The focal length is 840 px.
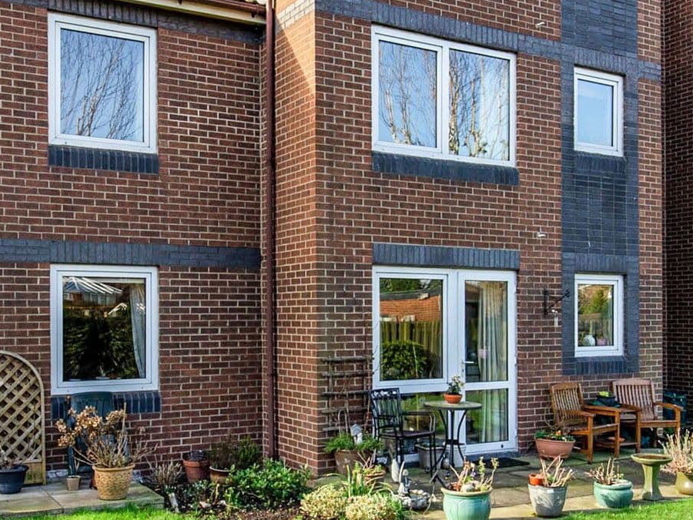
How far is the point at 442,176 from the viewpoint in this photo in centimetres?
1090

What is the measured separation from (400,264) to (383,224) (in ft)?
1.81

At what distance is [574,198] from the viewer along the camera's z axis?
39.7 ft

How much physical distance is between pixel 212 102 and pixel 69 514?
17.5 feet

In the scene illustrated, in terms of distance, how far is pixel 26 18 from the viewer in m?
9.90

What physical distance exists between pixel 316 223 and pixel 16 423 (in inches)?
161

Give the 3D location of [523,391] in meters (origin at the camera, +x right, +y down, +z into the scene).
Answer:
(2.46, 1.82, 11.52)

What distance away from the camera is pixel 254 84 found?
36.8 ft

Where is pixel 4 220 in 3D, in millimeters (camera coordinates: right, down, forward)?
(-3907, -447, 9622)

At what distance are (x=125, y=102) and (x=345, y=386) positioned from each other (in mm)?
4470

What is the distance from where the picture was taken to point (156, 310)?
34.1 feet

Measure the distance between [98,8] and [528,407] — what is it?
7663 millimetres

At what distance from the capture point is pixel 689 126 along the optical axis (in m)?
16.2

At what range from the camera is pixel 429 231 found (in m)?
10.8

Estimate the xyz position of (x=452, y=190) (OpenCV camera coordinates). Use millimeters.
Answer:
(1397, -908, 10979)

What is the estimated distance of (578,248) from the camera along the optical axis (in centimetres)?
1209

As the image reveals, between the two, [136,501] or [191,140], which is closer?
[136,501]

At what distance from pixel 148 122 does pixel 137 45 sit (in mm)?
991

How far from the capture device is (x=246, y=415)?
1088cm

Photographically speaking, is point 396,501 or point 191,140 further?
point 191,140
